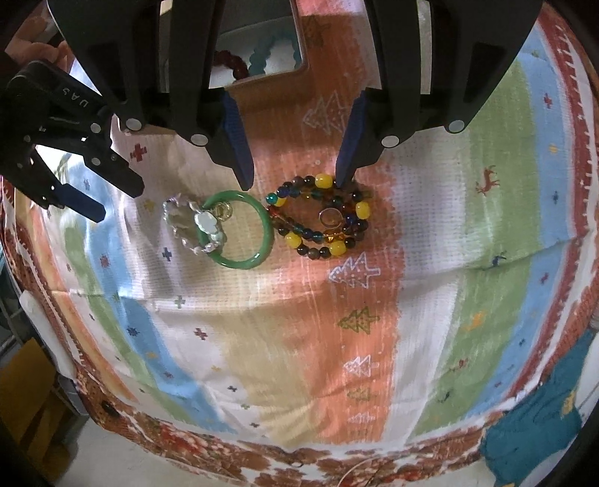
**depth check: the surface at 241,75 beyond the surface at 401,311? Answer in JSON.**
{"estimate": false}

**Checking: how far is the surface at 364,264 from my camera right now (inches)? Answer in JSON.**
{"estimate_in": 7.3}

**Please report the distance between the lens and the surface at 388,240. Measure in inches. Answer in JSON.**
{"estimate_in": 7.2}

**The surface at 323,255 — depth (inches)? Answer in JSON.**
{"estimate_in": 7.7}

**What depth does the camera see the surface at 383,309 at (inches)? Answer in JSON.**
{"estimate_in": 8.3}

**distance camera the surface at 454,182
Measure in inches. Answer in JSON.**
{"estimate_in": 6.1}

